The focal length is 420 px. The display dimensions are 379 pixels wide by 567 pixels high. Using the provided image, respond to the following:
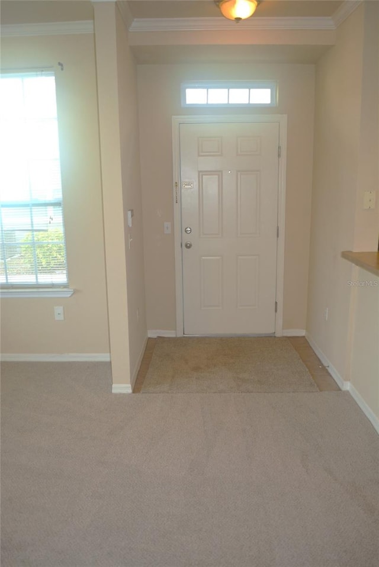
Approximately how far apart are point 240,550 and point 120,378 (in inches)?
62.4

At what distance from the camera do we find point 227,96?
12.6 feet

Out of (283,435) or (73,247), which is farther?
(73,247)

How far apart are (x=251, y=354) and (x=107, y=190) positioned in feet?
6.34

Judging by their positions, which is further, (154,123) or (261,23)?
(154,123)

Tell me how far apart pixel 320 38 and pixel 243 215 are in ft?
5.05

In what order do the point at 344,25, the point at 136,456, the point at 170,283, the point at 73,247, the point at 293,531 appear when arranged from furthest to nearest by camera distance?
the point at 170,283 > the point at 73,247 > the point at 344,25 > the point at 136,456 > the point at 293,531

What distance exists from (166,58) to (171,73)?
233 millimetres

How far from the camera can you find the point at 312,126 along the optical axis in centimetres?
385

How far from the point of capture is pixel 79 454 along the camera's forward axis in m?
2.41

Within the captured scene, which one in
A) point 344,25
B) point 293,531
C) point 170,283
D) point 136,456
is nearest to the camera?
point 293,531

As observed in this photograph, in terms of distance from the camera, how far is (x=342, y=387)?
3092mm

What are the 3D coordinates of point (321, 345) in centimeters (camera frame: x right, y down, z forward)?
(114, 54, 366)

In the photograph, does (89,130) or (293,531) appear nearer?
(293,531)

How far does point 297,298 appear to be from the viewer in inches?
164

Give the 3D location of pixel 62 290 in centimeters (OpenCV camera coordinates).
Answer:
(-108, 6, 358)

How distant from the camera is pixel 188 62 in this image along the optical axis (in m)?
3.66

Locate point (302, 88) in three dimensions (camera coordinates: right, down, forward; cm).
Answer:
(101, -174, 377)

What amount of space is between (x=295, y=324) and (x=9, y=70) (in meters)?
3.33

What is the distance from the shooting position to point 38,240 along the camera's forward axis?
11.5ft

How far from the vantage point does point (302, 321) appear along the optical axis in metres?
4.20

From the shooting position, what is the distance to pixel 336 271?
3.26 metres

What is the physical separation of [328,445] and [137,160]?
2676 mm
